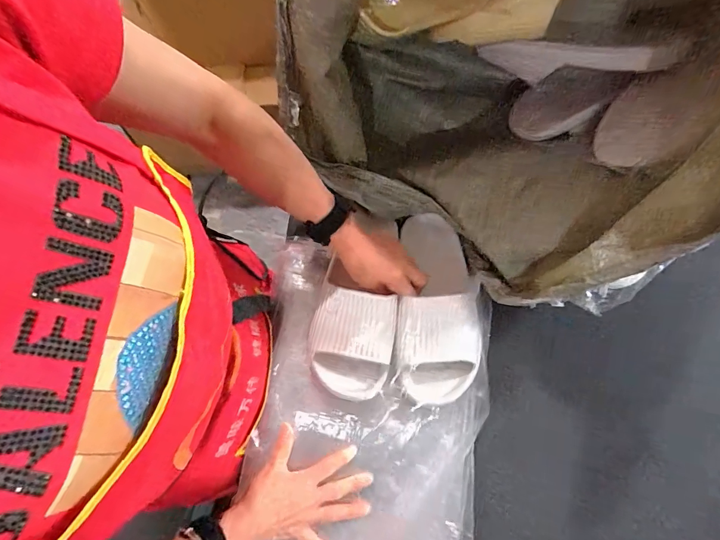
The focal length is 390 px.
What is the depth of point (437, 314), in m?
0.447
